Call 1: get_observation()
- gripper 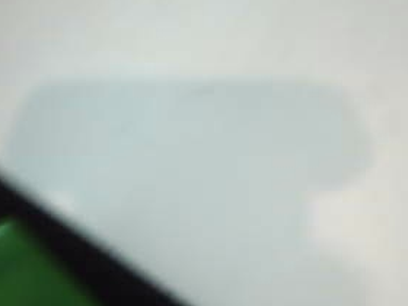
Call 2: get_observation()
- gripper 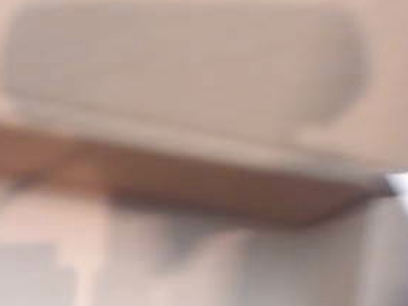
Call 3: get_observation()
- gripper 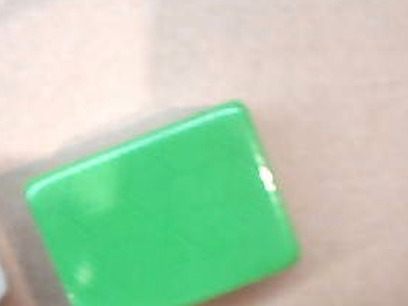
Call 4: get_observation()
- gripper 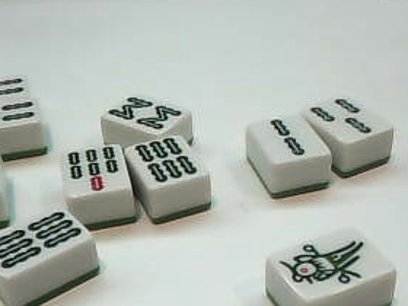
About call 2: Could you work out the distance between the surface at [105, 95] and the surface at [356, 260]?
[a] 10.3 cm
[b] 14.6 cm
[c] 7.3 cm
a
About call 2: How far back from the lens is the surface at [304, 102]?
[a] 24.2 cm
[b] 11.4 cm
a
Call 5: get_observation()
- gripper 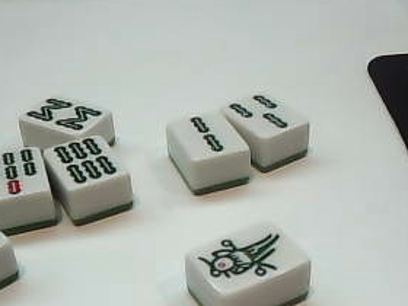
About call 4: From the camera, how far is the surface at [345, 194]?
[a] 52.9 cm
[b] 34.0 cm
b
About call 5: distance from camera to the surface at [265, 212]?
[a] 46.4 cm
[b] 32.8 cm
b
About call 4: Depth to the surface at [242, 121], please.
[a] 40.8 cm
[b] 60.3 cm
a
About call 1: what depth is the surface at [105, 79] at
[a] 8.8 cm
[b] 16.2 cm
b
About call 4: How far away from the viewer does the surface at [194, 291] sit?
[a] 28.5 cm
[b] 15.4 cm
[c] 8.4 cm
a
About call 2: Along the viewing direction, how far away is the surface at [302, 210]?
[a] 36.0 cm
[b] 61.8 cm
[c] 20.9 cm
c
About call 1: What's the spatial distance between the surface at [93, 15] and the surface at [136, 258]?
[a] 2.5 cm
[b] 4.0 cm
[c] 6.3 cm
c
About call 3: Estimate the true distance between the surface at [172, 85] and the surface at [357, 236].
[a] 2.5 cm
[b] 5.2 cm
b
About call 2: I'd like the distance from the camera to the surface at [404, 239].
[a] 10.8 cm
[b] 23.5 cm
b
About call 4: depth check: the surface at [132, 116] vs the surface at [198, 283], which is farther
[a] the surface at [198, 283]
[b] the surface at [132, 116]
b
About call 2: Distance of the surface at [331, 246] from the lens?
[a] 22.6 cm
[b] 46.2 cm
a
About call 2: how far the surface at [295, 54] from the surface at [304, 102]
1.8 cm
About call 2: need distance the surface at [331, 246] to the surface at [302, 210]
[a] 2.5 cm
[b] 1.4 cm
a
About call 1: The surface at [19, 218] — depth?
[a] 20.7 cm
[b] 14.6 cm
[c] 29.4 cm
b
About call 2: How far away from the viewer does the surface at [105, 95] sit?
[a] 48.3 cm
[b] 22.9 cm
b
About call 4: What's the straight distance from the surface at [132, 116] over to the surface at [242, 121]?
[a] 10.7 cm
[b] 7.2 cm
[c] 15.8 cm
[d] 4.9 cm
b
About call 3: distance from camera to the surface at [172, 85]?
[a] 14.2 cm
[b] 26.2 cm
a
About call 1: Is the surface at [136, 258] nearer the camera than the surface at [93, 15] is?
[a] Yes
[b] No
a
